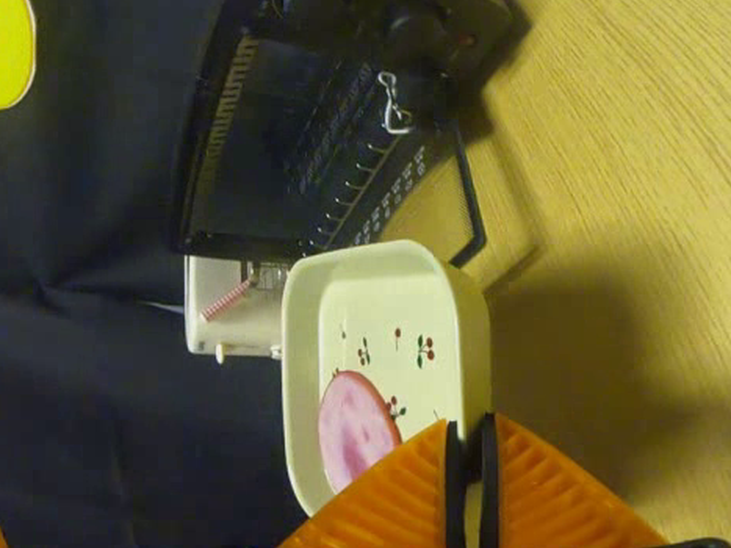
the point at [559, 196] vs the point at [90, 373] nearer ... The point at [559, 196]
the point at [598, 368] camera depth ... 217 mm
the point at [511, 414]/the point at [728, 252] closer to camera ... The point at [728, 252]
d_depth(the point at [215, 334], the point at [487, 481]) ... 448 mm
distance from the point at [559, 196] to the point at [728, 252] ... 104 mm
